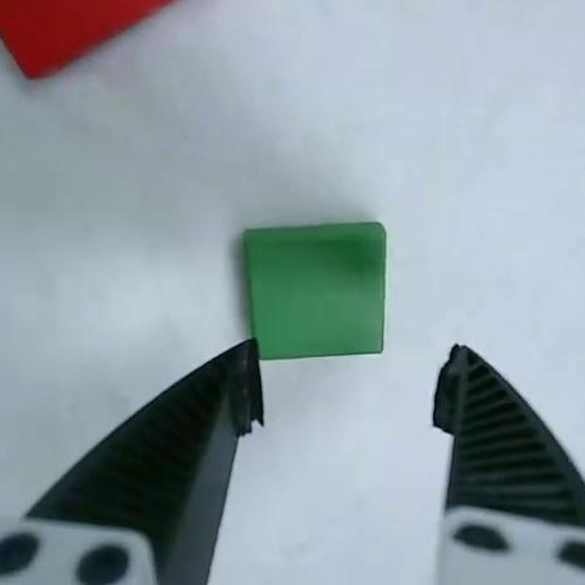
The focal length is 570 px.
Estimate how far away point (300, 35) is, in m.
0.134
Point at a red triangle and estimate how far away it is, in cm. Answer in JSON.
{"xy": [78, 9], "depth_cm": 12.3}
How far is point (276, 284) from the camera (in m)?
0.148
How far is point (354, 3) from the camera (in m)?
0.132
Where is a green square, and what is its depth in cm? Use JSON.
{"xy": [313, 291], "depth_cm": 14.9}
